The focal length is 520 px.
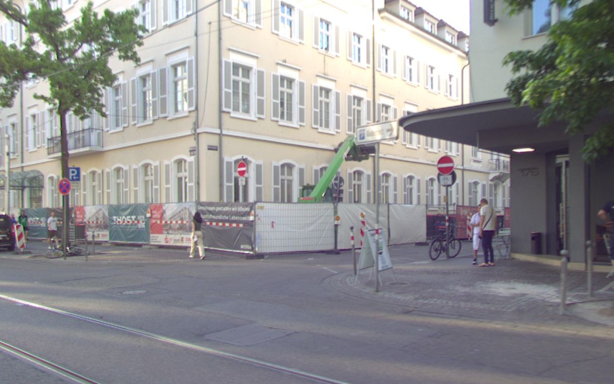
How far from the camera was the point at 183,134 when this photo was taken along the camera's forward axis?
2206cm

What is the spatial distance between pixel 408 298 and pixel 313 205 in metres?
10.4

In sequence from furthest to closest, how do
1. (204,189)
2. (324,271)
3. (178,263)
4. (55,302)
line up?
(204,189), (178,263), (324,271), (55,302)

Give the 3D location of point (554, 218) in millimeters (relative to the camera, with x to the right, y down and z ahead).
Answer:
(6786, 709, 14174)

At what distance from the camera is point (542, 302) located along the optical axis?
8.31m

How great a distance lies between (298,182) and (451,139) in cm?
1139

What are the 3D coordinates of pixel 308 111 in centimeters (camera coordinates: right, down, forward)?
(6, -389, 2609)

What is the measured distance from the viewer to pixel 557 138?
12.2 metres

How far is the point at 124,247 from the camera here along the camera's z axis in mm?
25046

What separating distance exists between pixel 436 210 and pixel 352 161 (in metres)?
11.7

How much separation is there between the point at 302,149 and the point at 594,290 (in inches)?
714

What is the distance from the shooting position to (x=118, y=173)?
1041 inches

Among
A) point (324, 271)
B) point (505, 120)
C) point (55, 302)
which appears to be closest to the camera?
point (55, 302)

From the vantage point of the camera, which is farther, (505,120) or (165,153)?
(165,153)

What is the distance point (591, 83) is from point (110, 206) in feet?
73.0

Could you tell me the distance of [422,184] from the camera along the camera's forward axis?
34.4 metres

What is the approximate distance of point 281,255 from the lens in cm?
2069

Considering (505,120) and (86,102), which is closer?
(505,120)

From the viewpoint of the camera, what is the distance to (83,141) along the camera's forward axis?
28151mm

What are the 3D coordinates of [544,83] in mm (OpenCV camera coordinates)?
(3330, -1479, 7310)

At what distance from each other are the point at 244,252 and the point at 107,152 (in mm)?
11949

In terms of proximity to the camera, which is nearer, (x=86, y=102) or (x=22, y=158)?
(x=86, y=102)

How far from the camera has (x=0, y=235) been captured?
24.2 m
